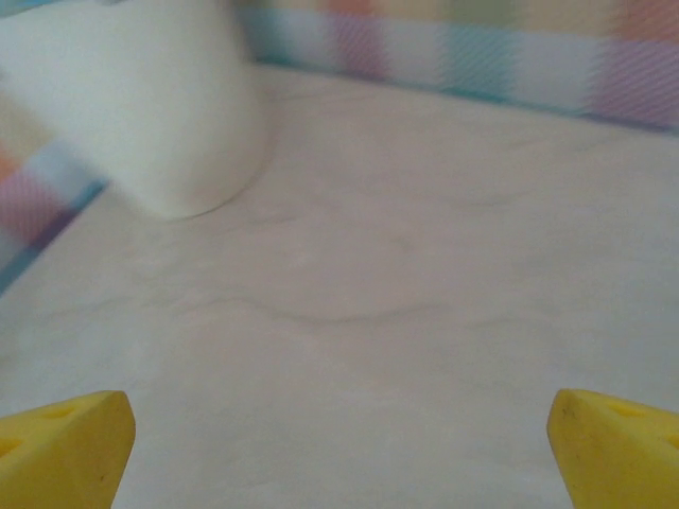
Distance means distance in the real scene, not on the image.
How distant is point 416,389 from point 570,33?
0.387 metres

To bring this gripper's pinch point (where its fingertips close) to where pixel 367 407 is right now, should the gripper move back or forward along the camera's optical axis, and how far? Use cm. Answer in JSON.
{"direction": "forward", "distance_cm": 26.2}

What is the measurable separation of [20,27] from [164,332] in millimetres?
296

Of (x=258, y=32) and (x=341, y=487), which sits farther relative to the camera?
(x=258, y=32)

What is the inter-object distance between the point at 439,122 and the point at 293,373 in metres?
0.344

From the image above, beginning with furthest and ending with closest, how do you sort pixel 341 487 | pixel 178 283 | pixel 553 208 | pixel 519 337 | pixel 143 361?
pixel 178 283
pixel 143 361
pixel 553 208
pixel 519 337
pixel 341 487

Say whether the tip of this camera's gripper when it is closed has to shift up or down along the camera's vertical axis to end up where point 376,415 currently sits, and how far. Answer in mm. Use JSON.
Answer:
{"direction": "down", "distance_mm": 99}

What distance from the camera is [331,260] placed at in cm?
44.5

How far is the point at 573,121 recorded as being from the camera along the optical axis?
46.0cm

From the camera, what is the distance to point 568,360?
33.4cm

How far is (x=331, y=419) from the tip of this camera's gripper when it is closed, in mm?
285

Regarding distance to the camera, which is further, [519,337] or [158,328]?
[158,328]

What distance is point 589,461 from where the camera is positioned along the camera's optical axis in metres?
0.080

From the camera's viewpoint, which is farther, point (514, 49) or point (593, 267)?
point (514, 49)

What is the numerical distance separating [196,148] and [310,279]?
19.0 centimetres

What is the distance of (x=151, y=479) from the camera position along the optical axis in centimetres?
37.0

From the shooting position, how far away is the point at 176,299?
0.471m

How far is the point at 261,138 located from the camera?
21.02 inches

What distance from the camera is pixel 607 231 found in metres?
0.382

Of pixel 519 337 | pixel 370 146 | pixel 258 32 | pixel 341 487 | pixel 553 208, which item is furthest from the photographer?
pixel 258 32

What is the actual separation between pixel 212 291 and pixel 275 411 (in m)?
0.159

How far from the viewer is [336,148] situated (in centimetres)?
53.5

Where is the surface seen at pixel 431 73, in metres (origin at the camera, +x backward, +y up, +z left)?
(-0.555, 0.244, -0.129)

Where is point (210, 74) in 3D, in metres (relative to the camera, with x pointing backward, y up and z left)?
(-0.422, 0.184, 0.126)

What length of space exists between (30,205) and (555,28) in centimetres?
71.4

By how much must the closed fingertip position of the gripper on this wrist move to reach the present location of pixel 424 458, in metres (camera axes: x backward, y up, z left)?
(-0.230, -0.123, -0.069)

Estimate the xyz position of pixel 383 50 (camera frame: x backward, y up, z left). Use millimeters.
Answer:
(-569, 282, -67)
